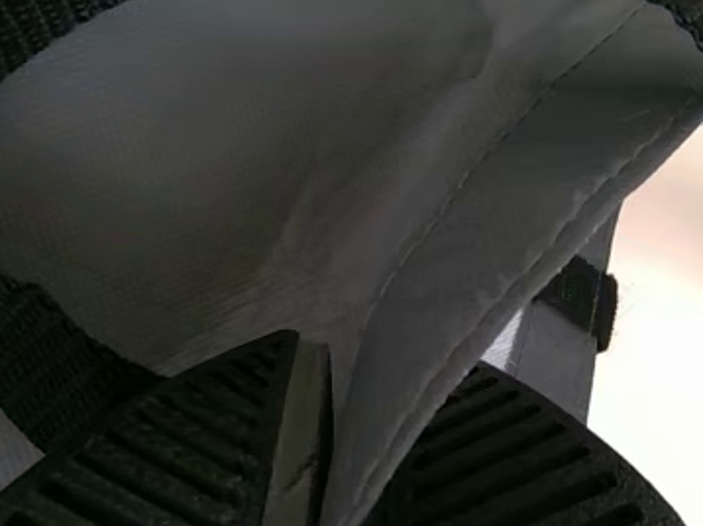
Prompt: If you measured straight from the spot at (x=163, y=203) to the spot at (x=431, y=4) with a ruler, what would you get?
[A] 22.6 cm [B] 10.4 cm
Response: B

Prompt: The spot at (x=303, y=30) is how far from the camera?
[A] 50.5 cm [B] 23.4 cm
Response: B

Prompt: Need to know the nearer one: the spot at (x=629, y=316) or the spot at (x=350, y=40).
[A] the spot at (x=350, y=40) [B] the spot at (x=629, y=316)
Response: A

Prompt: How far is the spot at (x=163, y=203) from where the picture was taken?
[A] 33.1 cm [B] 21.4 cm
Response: B

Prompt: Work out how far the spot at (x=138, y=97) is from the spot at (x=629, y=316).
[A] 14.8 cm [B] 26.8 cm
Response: B

